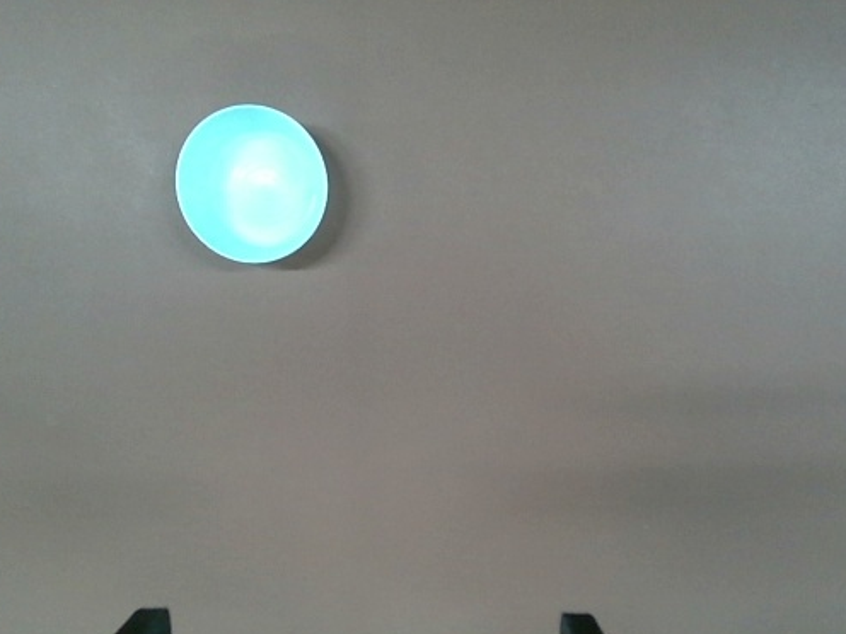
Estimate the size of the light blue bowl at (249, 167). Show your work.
True span ≈ 12.2 cm
Opposite edges: (251, 104), (251, 263)
Span in pixels = 263 − 104 = 159 px
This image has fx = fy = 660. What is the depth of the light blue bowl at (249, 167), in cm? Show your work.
Depth = focal length × true span ÷ span in pixels = 660 × 12.2 ÷ 159 = 50.6 cm
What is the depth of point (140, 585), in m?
0.641
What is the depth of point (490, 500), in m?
0.614
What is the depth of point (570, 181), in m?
0.552
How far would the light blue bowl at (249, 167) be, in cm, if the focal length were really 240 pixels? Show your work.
Depth = focal length × true span ÷ span in pixels = 240 × 12.2 ÷ 159 = 18.4 cm
